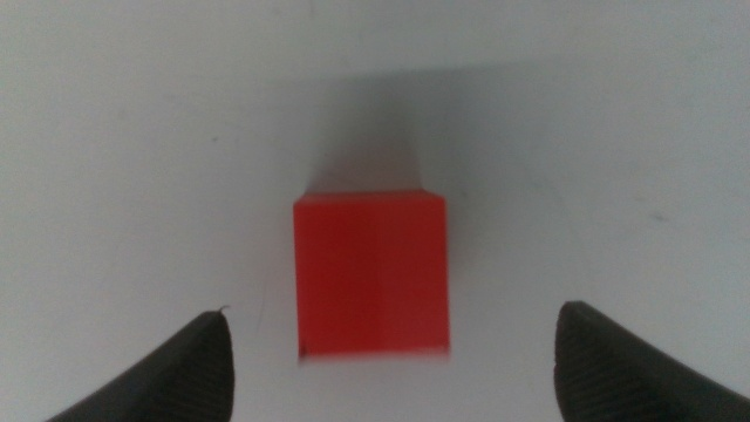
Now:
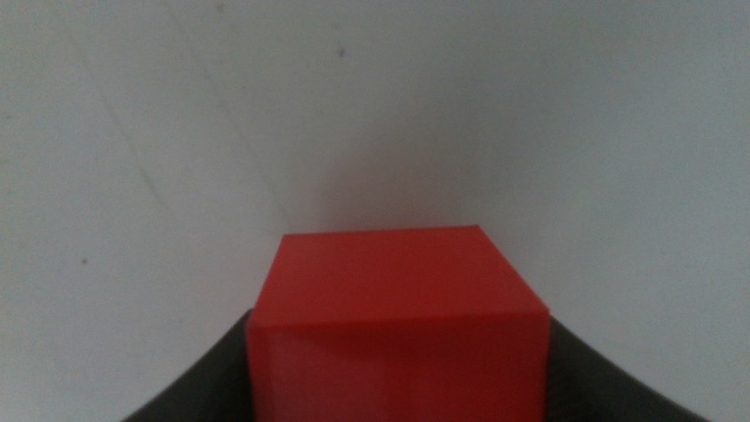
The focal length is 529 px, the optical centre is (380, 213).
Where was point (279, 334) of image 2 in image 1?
moved
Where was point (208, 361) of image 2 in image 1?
on the gripper
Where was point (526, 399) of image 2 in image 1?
on the gripper
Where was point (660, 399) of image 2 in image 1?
on the gripper
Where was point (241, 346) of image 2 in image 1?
on the gripper
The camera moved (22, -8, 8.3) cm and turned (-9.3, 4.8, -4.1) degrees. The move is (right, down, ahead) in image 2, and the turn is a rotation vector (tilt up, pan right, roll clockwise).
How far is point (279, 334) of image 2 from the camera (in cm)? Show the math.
In image 1: it moved, so can't triangulate
Depth by eye ≈ 9.0 cm
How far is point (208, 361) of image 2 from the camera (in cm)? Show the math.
In image 1: it moves with the camera, so can't triangulate
Depth by eye ≈ 9.2 cm
